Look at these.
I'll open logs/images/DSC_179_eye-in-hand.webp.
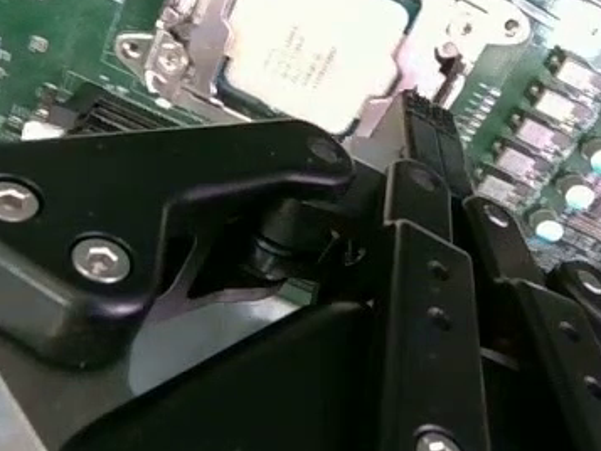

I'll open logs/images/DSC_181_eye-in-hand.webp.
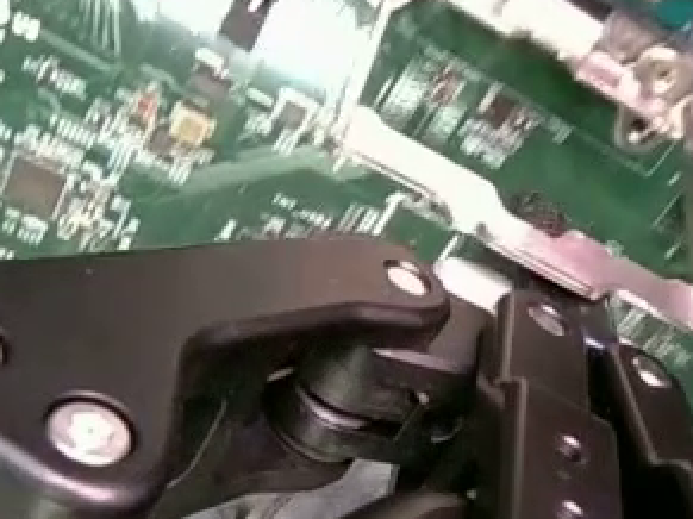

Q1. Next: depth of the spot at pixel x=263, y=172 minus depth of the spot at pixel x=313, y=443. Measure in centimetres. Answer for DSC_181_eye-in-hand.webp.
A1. About 8.6 centimetres.

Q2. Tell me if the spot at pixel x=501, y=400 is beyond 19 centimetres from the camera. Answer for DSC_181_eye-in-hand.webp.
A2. No.

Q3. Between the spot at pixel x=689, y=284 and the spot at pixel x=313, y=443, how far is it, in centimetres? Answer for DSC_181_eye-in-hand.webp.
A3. About 11.6 centimetres.

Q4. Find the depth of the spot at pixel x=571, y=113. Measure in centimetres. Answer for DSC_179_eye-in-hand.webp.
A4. About 18.9 centimetres.

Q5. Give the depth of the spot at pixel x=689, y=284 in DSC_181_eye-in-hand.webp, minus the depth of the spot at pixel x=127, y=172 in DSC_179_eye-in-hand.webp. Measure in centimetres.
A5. 10.8 centimetres.

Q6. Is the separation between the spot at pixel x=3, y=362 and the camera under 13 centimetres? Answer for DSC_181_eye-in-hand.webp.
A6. Yes.

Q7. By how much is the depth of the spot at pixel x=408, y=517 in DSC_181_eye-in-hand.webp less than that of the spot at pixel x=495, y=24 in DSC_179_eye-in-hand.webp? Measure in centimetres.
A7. 9.3 centimetres.

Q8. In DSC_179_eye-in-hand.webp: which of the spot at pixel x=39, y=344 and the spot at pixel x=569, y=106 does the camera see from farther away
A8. The spot at pixel x=569, y=106.

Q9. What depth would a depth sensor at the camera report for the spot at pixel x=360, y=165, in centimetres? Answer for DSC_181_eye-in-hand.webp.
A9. About 19.4 centimetres.

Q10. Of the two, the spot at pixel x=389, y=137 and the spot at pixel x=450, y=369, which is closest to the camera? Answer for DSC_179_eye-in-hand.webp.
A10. The spot at pixel x=450, y=369.

